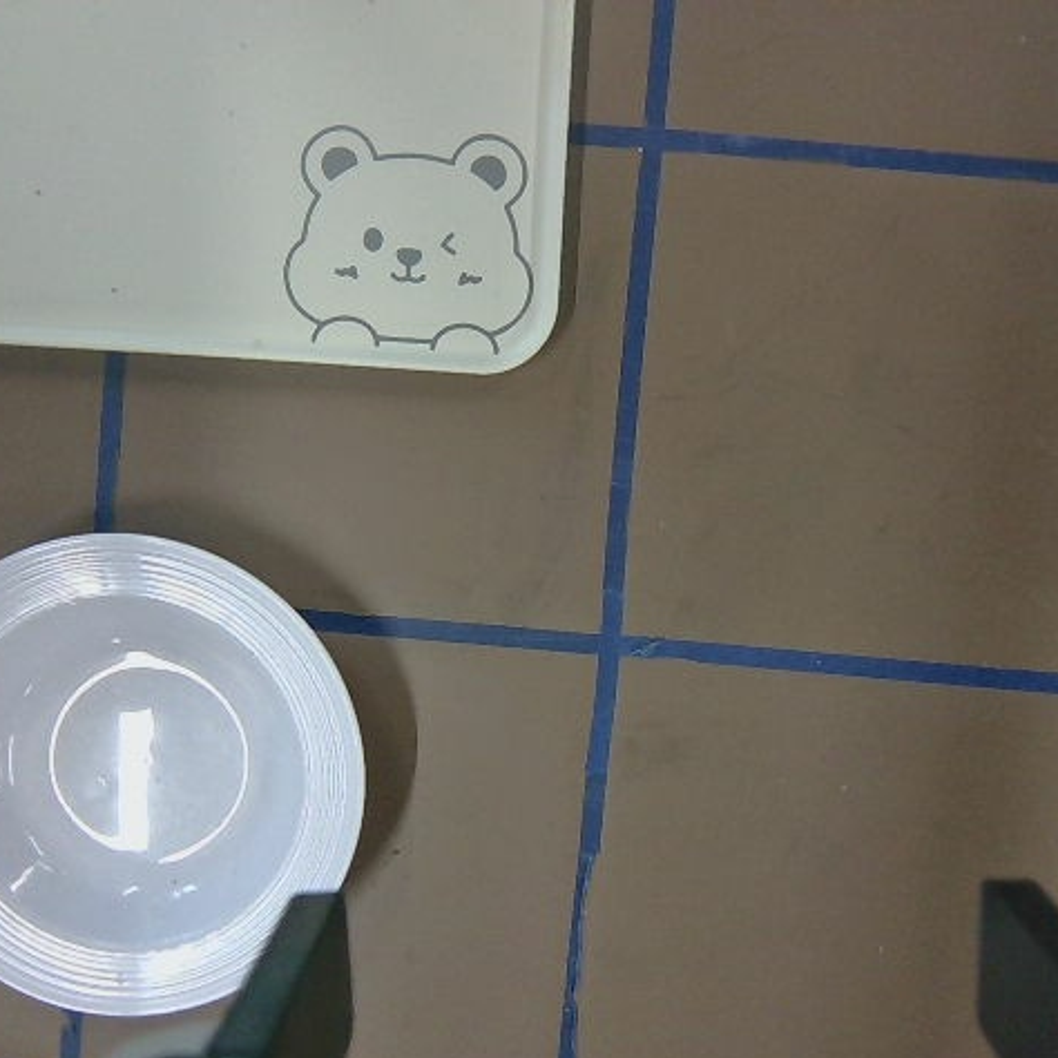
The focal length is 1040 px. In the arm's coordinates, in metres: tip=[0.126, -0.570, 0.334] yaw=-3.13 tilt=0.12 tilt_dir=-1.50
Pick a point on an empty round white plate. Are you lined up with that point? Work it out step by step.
Empty round white plate: at (114, 800)
Spot straight below the gripper: (614, 663)
Offset right in the image ≈ -0.241 m
Offset up in the image ≈ -0.060 m
Image right, in the arm's axes = (cos(yaw), sin(yaw)) = (cos(-3.13), sin(-3.13)) = (-1.000, -0.012)
Image up, in the arm's axes = (-sin(yaw), cos(yaw)) = (0.012, -1.000)
Move = offset right · image right + offset up · image up = -0.241 · (-1.000, -0.012) + (-0.060) · (0.012, -1.000) = (0.240, 0.063) m
Goal = tip + move = (0.126, -0.570) + (0.240, 0.063) = (0.366, -0.507) m
Length of the move = √(0.240² + 0.063²) = 0.248 m
Lined up (within 0.02 m)? 0.248 ≥ 0.02, so no
